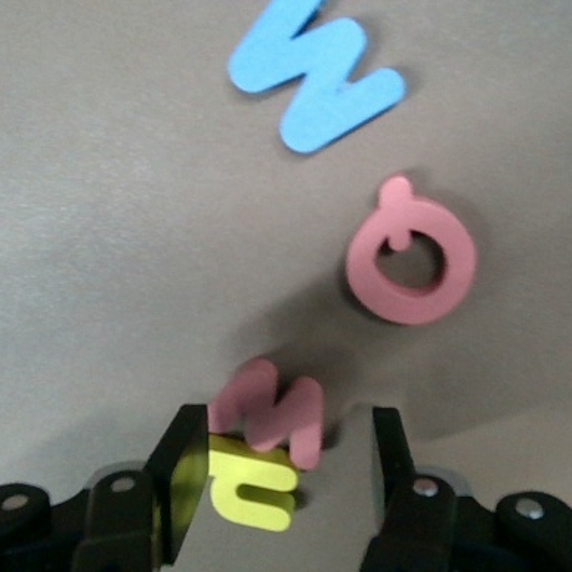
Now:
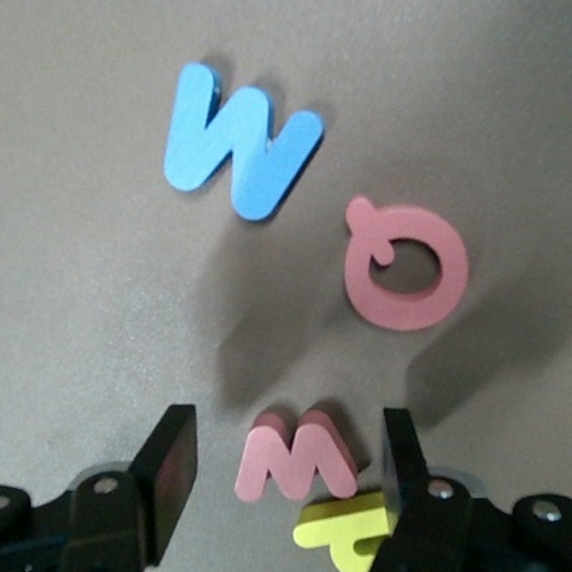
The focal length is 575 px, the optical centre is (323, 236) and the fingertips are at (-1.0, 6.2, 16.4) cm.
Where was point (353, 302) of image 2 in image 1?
[349, 272]
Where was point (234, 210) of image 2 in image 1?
[278, 131]
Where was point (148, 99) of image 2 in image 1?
out of view
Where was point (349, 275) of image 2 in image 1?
[357, 245]
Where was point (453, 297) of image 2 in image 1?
[441, 308]
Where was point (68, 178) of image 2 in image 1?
[127, 18]
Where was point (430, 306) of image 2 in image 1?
[416, 307]
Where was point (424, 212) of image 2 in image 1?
[454, 219]
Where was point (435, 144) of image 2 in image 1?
[494, 161]
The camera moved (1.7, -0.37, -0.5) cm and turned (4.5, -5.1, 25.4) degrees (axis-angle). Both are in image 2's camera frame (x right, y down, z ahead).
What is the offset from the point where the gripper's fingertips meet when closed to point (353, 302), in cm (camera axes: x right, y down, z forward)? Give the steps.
Same point in image 1: (349, 272)
Lens distortion: small
Corrected for the turn = (349, 272) rotated by (-4.5, 5.1, -25.4) degrees = (423, 291)
Shift in x = 423 - 353 = 70 px
Pixels from centre = 423 - 323 = 100 px
Depth = (focal length × move right - pixels from centre × move ahead) / shift = (575 × 1.7 - 100 × (-0.5)) / 70 = (977.5 - (-50)) / 70 = 1027.5 / 70 = 14.7 cm
Right of the camera = (x - centre x) × depth / focal length = (353 - 323) × 14.7 / 575 = 0.8 cm
Down from the camera = (y - centre y) × depth / focal length = (302 - 236) × 14.7 / 575 = 1.7 cm
From the fingertips = (right, down, depth) - fingertips = (0.8, 1.7, 14.7) - (-1.0, 6.2, 16.4) = (1.8, -4.5, -1.7) cm
Between the fingers? no
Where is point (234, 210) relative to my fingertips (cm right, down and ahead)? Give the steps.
Same point in image 1: (278, 131)
Lens distortion: small
Corrected for the turn = (278, 131) rotated by (-4.5, 5.1, -25.4) degrees = (298, 194)
Shift in x = 298 - 234 = 64 px
Pixels from centre = 298 - 323 = -25 px
Depth = (focal length × move right - pixels from centre × move ahead) / shift = (575 × 1.7 - (-25) × (-0.5)) / 64 = (977.5 - 12.5) / 64 = 965 / 64 = 15.1 cm
Right of the camera = (x - centre x) × depth / focal length = (234 - 323) × 15.1 / 575 = -2.3 cm
Down from the camera = (y - centre y) × depth / focal length = (210 - 236) × 15.1 / 575 = -0.7 cm
From the fingertips = (right, down, depth) - fingertips = (-2.3, -0.7, 15.1) - (-1.0, 6.2, 16.4) = (-1.3, -6.9, -1.3) cm
Between the fingers? no
